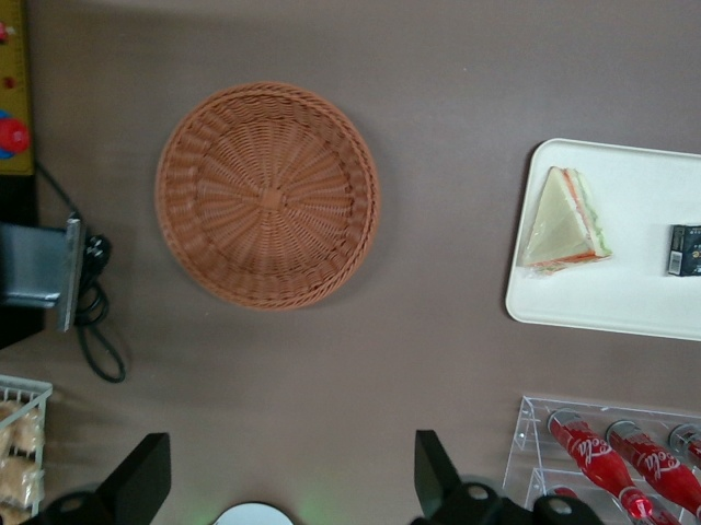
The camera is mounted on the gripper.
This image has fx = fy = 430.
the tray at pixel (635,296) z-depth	624 millimetres
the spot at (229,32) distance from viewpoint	565 millimetres
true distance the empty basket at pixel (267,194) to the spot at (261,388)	295 millimetres
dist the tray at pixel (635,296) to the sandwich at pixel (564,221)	169 millimetres
